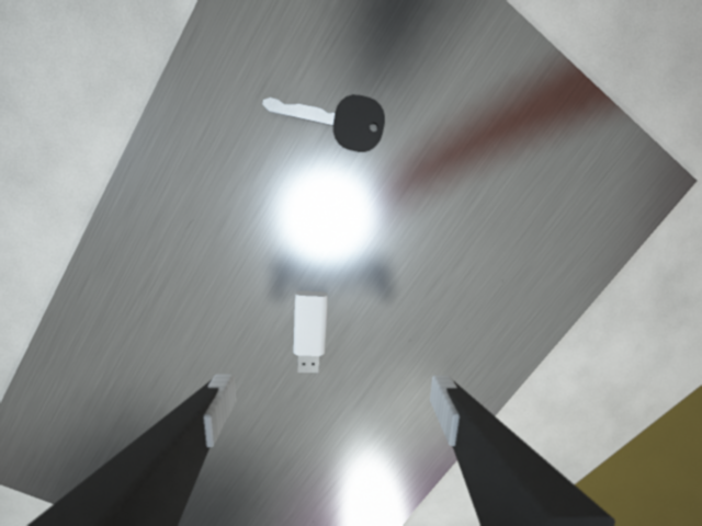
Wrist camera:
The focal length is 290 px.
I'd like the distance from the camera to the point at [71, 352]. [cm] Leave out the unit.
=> 16.1
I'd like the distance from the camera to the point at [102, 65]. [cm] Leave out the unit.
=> 13.2
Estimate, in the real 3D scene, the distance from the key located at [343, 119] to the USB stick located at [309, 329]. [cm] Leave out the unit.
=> 10.8
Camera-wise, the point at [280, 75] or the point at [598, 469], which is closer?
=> point at [280, 75]
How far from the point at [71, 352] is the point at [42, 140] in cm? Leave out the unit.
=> 11.0
